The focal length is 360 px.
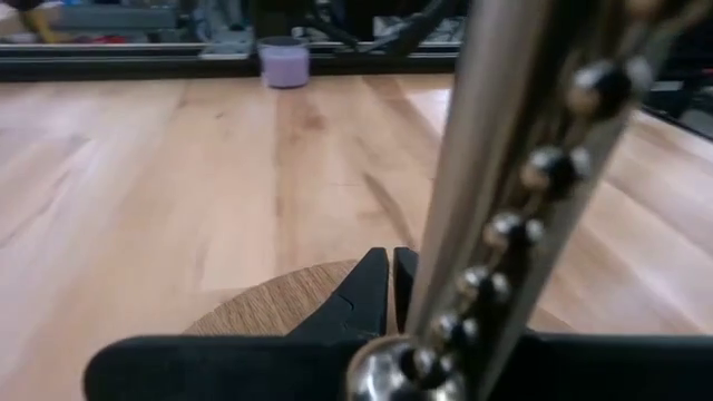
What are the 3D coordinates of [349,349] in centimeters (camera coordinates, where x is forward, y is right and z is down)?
(3.6, -0.1, 1.5)

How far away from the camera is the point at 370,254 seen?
9.9 centimetres

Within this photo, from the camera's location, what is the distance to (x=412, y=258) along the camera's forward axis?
0.096 m

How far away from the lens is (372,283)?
0.080 meters

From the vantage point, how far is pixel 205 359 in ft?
0.118

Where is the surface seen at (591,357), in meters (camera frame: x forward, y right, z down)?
(0.035, 0.023, 0.015)

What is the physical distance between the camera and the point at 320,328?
2.42 inches

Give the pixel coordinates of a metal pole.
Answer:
(501, 166)

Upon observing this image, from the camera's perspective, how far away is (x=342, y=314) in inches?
2.58

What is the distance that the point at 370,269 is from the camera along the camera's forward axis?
88 mm

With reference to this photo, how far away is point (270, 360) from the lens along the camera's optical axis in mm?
36
